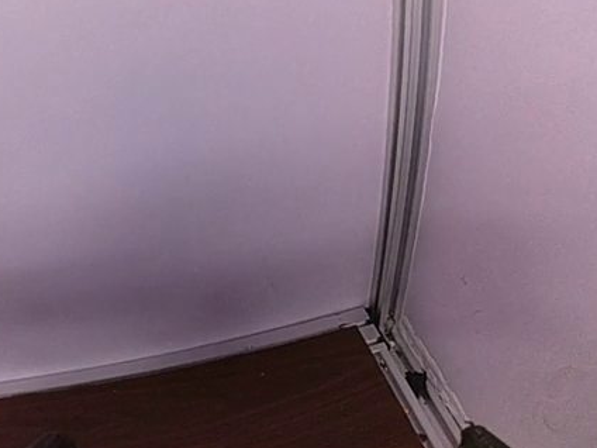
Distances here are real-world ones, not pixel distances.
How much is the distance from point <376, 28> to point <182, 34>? 0.162 m
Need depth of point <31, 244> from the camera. 0.382 m
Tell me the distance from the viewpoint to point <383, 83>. 0.408 m
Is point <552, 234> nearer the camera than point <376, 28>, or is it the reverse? point <552, 234>
